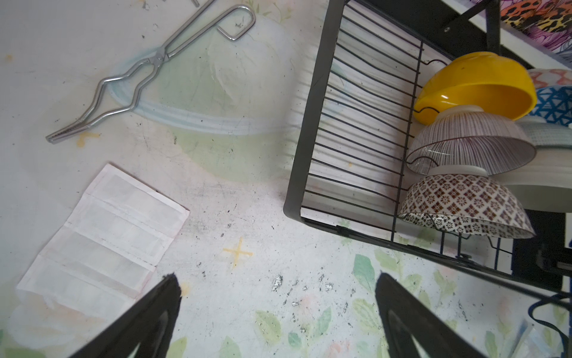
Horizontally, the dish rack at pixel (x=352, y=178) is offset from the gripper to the right.
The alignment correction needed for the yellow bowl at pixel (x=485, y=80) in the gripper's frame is 19 cm to the right and 8 cm up.
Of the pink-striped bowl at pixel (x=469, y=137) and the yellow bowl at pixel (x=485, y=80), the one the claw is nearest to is the pink-striped bowl.
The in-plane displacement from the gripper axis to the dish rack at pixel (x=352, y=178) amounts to 10 cm to the right and 4 cm down.
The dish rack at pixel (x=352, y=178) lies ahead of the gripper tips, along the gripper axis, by 18 cm.
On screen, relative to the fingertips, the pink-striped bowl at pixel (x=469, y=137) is higher.
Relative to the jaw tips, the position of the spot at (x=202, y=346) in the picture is lower.
